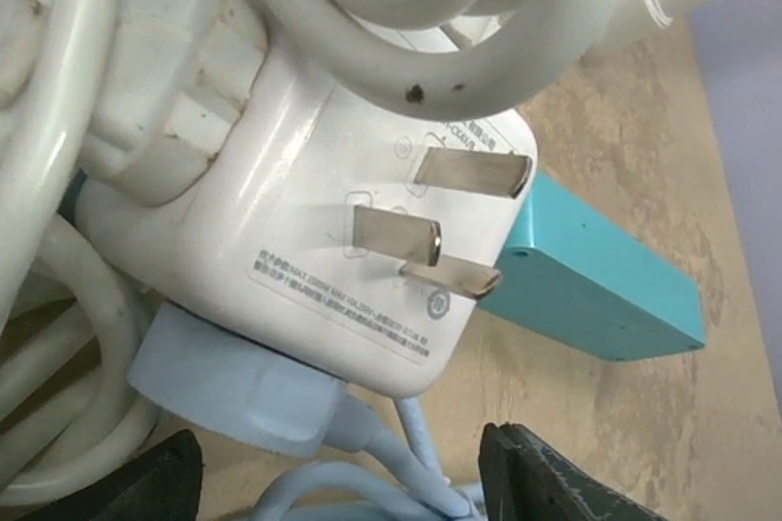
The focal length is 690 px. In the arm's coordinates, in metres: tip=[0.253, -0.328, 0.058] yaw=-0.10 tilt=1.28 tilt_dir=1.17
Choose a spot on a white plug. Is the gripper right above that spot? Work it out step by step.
White plug: pixel (325, 246)
Going straight down, the gripper lands at: (350, 436)
Gap right in the picture ≈ -0.041 m
Gap up in the picture ≈ 0.019 m
Picture right, in the arm's axes = (cos(yaw), sin(yaw)) = (cos(-0.10), sin(-0.10)) = (0.995, -0.100)
Picture up, in the arm's axes = (-sin(yaw), cos(yaw)) = (0.100, 0.995)
Move = gap right · picture right + gap up · picture up = -0.041 · (0.995, -0.100) + 0.019 · (0.100, 0.995) = (-0.039, 0.023) m
New position = tip + move = (0.253, -0.328) + (-0.039, 0.023) = (0.214, -0.305) m
Distance to move = √((-0.039)² + 0.023²) = 0.045 m
Lined up (within 0.02 m)? 0.045 ≥ 0.02, so no
